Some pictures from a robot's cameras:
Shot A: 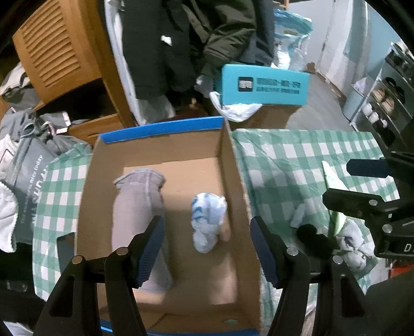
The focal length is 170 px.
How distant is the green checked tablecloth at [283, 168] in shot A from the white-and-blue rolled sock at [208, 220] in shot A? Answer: 8.0 inches.
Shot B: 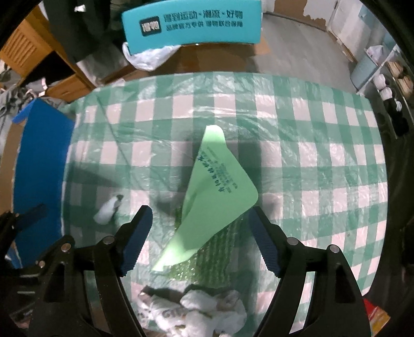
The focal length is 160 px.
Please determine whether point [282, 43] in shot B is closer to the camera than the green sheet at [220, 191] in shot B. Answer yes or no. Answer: No.
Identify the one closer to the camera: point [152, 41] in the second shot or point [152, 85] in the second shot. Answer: Point [152, 85] in the second shot.
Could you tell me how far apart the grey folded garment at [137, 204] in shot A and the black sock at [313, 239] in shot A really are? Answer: 12.0 inches.
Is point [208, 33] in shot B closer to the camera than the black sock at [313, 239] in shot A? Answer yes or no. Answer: No.
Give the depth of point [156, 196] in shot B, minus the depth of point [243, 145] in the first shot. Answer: -5.5 inches.
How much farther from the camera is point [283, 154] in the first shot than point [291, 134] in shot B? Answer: 6.0 inches.
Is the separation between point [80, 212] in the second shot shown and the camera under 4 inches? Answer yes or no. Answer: No.
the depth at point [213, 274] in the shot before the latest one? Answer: 9.0 inches.
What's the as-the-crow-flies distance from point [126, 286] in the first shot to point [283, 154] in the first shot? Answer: 14.7 inches.
